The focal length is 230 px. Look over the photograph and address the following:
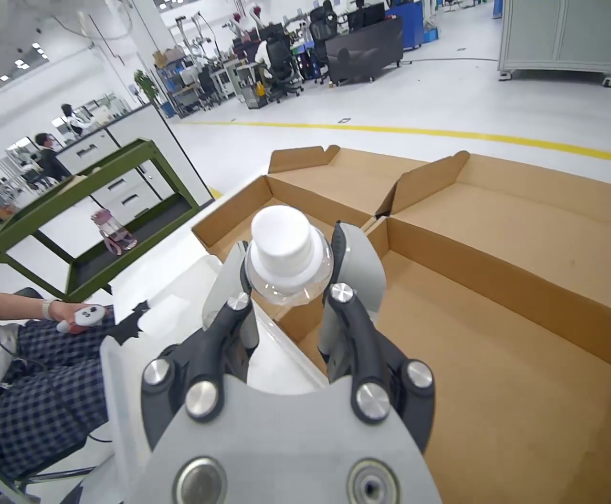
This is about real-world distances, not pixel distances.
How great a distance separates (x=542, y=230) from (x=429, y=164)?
169 mm

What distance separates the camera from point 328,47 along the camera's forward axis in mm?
3421

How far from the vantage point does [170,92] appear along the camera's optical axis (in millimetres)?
5252

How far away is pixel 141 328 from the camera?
329mm

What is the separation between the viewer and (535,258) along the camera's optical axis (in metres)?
0.22

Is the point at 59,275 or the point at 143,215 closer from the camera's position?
the point at 143,215

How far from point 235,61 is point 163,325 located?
5.35 meters

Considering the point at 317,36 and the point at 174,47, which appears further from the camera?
the point at 174,47

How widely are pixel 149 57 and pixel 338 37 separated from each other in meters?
4.56

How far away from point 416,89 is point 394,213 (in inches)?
123.73

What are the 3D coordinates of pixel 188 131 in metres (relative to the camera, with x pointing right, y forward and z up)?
(-2.313, 4.841, 2.391)

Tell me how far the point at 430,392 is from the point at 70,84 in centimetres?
752.7

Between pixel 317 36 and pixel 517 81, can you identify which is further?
pixel 317 36

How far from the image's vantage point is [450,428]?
19.9 centimetres

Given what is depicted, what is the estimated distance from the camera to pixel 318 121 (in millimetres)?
2745

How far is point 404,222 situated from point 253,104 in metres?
4.92

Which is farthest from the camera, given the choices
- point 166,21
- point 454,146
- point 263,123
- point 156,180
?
point 166,21

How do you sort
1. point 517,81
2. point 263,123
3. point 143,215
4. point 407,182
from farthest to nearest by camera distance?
1. point 263,123
2. point 517,81
3. point 143,215
4. point 407,182

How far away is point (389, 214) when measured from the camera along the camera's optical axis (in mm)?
341

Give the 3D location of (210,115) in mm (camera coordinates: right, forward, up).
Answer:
(-1988, 5248, 2974)

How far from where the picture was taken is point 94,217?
977 mm

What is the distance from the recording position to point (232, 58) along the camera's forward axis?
171.62 inches

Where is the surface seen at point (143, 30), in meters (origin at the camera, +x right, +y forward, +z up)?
(-3.422, 4.752, 4.799)
